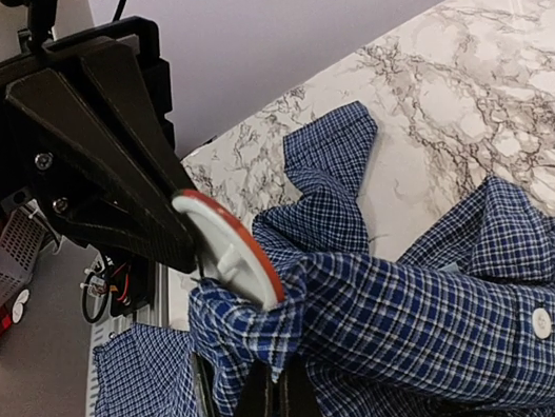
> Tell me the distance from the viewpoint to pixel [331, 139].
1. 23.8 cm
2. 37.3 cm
2.
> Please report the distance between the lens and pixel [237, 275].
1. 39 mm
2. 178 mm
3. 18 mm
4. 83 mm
4.
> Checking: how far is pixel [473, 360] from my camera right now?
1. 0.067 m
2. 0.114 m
2.
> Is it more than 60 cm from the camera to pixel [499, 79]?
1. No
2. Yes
1.
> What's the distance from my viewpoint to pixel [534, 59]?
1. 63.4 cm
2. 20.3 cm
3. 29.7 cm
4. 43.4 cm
3.
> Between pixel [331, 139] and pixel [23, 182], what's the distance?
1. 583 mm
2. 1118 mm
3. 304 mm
3.
